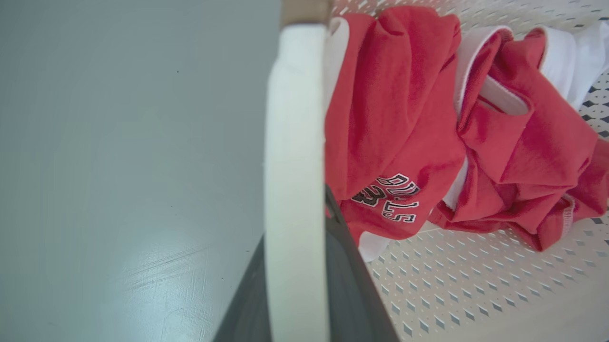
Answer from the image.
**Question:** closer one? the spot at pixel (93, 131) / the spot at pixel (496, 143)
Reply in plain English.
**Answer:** Comparing the spot at pixel (93, 131) with the spot at pixel (496, 143), the nearer to the camera is the spot at pixel (496, 143).

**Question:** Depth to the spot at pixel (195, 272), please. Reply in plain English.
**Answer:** The distance from the camera to the spot at pixel (195, 272) is 20.5 cm.

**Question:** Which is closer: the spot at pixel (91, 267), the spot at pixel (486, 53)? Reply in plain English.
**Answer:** Of the spot at pixel (486, 53) and the spot at pixel (91, 267), the one nearer the lens is the spot at pixel (486, 53).

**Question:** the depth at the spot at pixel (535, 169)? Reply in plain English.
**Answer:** The spot at pixel (535, 169) sits 14.3 cm from the camera.

